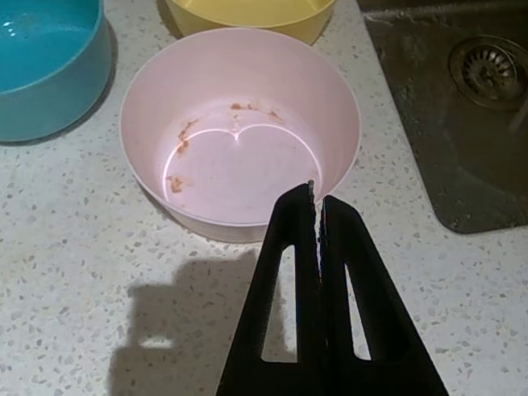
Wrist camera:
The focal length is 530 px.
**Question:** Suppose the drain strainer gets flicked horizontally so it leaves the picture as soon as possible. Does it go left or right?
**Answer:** Right.

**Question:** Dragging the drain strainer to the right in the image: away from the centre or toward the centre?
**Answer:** Away from the centre.

